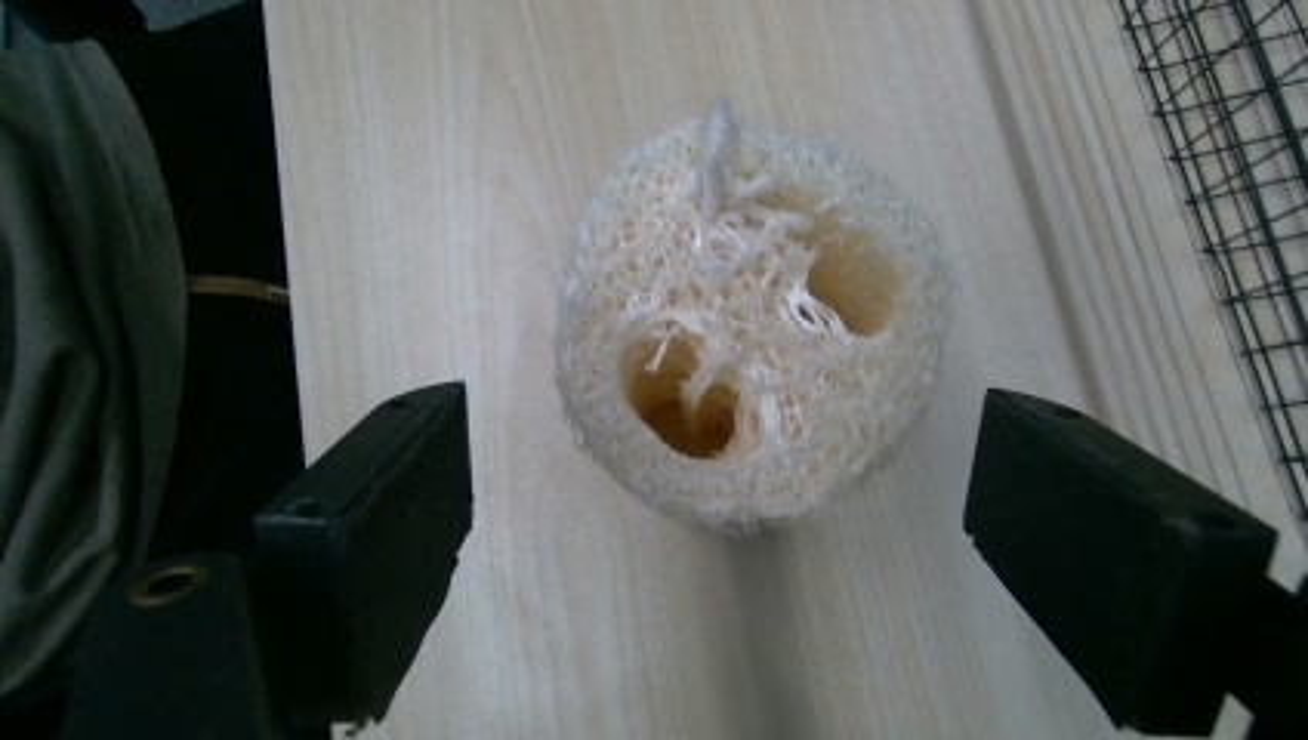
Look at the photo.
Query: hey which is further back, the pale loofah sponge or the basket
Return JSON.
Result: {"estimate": "basket"}
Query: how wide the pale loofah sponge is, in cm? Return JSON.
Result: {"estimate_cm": 5.6}
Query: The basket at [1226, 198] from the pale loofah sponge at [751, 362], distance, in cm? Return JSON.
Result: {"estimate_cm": 15.9}
